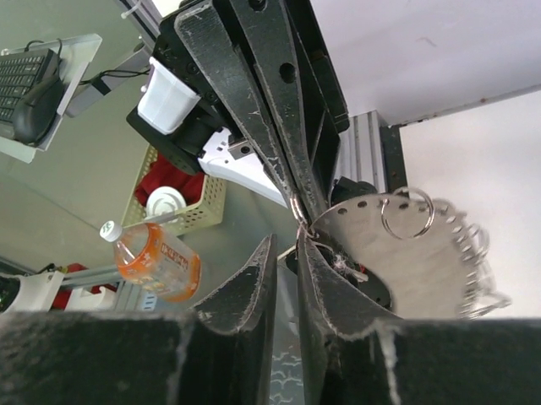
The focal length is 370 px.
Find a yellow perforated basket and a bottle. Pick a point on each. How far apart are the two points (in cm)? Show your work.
Yellow perforated basket: at (201, 215), depth ~ 72.9 cm
Bottle: at (159, 265), depth ~ 59.7 cm
Difference across the image ~ 8.6 cm
Depth difference = 72.9 - 59.7 = 13.2 cm
Distance = sqrt(difference across the image**2 + depth difference**2) = sqrt(8.6**2 + 13.2**2) = 15.8 cm
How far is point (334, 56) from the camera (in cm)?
65.5
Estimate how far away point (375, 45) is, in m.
0.629
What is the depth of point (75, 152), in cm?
124.3
